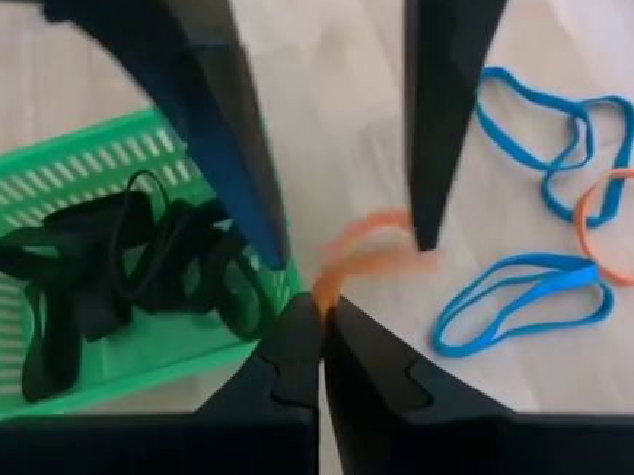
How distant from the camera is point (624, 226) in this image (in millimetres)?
229

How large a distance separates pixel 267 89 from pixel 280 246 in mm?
178

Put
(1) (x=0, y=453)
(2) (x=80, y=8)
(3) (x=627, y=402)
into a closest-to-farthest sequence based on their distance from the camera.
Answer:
(1) (x=0, y=453) < (2) (x=80, y=8) < (3) (x=627, y=402)

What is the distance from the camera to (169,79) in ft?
0.287

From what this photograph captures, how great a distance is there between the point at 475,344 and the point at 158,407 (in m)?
0.144

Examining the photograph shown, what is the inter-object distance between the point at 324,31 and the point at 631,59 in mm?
163

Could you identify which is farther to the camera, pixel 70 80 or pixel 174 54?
pixel 70 80

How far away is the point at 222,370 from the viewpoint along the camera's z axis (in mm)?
214

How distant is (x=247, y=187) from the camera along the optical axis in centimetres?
9.9

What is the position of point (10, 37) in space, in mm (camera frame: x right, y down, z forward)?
(-199, -130, 288)

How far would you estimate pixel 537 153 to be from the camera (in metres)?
0.244

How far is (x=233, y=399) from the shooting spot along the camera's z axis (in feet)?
0.199

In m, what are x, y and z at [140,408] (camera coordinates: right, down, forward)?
(-0.081, 0.079, 0.210)

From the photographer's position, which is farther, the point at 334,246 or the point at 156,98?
the point at 334,246

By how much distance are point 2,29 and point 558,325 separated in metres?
0.365

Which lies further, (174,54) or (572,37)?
(572,37)

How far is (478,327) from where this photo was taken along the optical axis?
216 millimetres

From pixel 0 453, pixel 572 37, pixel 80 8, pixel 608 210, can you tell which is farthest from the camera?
pixel 572 37

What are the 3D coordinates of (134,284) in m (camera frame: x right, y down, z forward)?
(-0.081, 0.021, 0.203)

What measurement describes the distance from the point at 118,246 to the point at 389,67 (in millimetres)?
173

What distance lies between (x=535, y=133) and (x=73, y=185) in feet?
0.758

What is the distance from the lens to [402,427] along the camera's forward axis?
0.190 feet

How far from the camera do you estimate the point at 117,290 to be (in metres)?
0.195
